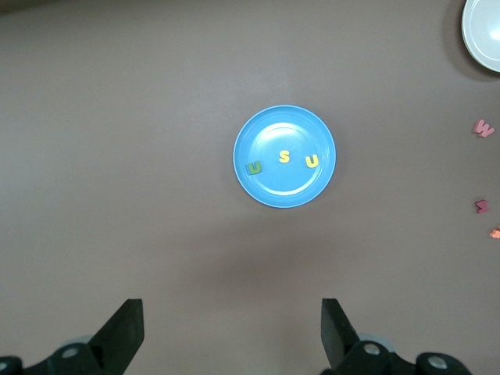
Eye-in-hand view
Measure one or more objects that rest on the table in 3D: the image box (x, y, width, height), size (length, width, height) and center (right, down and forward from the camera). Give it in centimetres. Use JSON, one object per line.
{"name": "blue plate", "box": [234, 105, 102, 103], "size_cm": [19.3, 19.2, 2.0], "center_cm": [6.8, -6.0, 59.9]}

